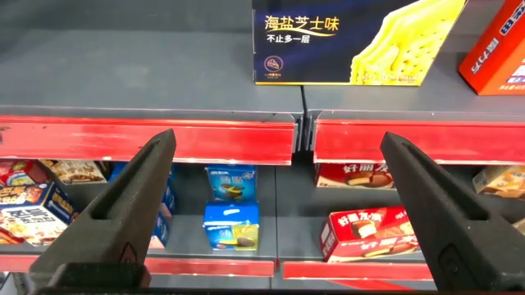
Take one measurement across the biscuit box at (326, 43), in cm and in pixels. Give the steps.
True size ≈ 15.2 cm
Edges: (253, 43), (443, 43)
Size in the image = 443 − 253 = 190 px
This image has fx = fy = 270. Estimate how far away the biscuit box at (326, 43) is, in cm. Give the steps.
Depth = focal length × true size / size in the image = 270 × 15.2 / 190 = 21.6 cm
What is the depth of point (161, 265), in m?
0.533
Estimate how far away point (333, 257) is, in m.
0.506
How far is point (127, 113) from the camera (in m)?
0.235
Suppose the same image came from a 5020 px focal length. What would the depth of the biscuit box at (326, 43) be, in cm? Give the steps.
Depth = focal length × true size / size in the image = 5020 × 15.2 / 190 = 401.6 cm
